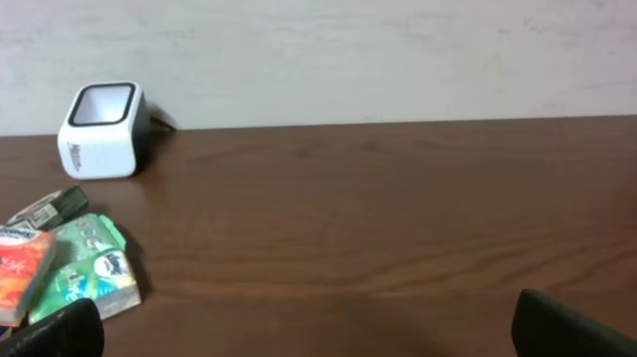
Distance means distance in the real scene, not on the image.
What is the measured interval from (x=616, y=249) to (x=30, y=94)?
734mm

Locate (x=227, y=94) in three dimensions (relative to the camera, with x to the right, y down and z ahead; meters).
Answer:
(-0.133, -0.122, 0.585)

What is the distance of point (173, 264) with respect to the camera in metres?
0.353

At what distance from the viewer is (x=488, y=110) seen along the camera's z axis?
62.1 centimetres

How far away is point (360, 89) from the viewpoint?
59.2 centimetres

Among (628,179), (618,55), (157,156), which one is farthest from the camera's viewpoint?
(618,55)

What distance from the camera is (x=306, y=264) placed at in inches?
13.80

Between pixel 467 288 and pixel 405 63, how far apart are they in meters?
0.354

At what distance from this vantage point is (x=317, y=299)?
31.6 centimetres

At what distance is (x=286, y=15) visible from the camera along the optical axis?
1.748ft

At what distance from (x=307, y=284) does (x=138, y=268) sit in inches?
6.03

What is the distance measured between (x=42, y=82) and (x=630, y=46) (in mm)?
832

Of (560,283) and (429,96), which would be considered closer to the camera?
(560,283)

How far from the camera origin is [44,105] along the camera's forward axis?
0.576 m

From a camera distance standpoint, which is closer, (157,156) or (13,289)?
(13,289)

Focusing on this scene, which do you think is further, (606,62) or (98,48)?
(606,62)

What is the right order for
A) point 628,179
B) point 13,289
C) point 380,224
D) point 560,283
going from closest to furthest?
point 13,289, point 560,283, point 380,224, point 628,179

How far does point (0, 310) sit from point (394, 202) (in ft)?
1.130

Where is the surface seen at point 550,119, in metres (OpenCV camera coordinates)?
(0.345, -0.087, 0.613)

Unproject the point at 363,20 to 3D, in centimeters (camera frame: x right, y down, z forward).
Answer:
(5.9, -21.1, 54.3)

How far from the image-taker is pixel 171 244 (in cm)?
37.7

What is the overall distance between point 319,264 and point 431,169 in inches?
8.47

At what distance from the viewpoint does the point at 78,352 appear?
3.23 inches
